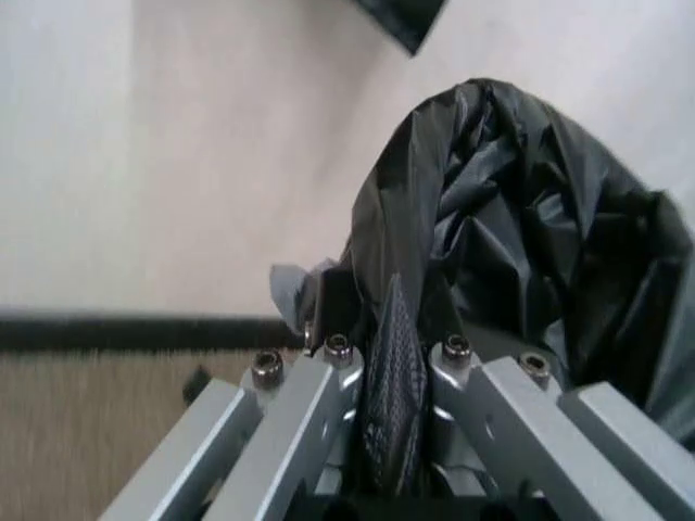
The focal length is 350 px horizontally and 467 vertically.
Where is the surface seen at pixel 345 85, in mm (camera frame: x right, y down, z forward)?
(1, -136, 359)

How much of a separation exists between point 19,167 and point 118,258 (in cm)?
10.3

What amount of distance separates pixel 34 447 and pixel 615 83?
2.535 feet

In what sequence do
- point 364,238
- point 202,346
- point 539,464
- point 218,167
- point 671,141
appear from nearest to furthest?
1. point 539,464
2. point 364,238
3. point 218,167
4. point 202,346
5. point 671,141

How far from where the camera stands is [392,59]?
36.1cm

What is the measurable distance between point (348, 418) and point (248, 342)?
0.459m

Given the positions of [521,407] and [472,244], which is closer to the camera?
[521,407]

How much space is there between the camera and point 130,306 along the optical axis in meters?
0.407

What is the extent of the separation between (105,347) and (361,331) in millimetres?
426

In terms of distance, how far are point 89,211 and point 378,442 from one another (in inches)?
13.91

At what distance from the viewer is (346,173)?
0.422 m

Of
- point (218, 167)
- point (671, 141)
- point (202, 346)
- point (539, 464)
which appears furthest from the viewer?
point (671, 141)

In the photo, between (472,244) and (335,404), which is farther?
(472,244)

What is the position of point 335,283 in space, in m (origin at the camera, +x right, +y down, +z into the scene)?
(-0.003, 0.006, 0.123)

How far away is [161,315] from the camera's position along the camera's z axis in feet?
1.415

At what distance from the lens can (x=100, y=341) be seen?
0.408 meters

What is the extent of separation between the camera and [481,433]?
0.081m

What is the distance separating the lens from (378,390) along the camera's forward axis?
0.095 meters

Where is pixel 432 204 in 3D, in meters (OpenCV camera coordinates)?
(0.030, -0.014, 0.118)

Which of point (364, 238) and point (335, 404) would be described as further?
point (364, 238)

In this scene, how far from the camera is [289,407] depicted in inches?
2.96

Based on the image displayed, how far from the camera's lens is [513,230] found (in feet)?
0.493

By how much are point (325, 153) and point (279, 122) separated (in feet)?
0.204
